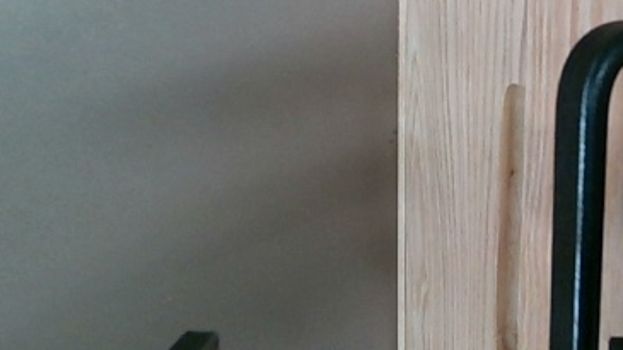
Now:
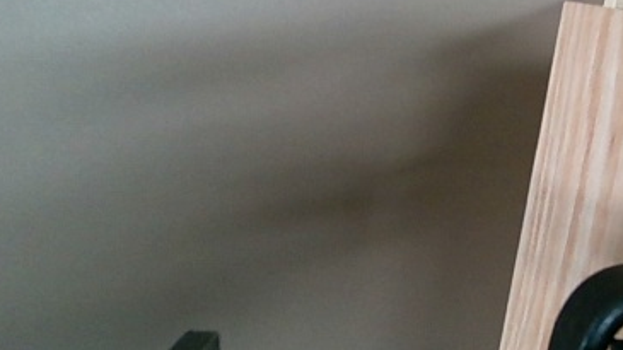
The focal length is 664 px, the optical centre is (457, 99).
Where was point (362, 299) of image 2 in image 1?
[176, 238]
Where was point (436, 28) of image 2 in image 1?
out of view
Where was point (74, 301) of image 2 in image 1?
out of view
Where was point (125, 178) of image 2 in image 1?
out of view
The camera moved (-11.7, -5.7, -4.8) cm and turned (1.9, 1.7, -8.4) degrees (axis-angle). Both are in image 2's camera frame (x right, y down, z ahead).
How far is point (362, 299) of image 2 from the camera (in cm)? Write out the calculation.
In image 1: (176, 238)
Lens distortion: small
Corrected for the turn = (176, 238) rotated by (-1.9, -1.7, 8.4) degrees = (131, 218)
Parallax in x = 131 - 362 = -231 px
Pixels from centre = 131 - 457 = -326 px
Depth = (focal length * move right - pixels from centre * move ahead) / parallax = (664 * (-11.7) - (-326) * (-4.8)) / (-231) = (-7768.8 - 1564.8) / (-231) = -9333.6 / (-231) = 40.4 cm
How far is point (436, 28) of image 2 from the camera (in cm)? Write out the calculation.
In image 1: out of view, so can't triangulate
Estimated depth ≈ 38.0 cm
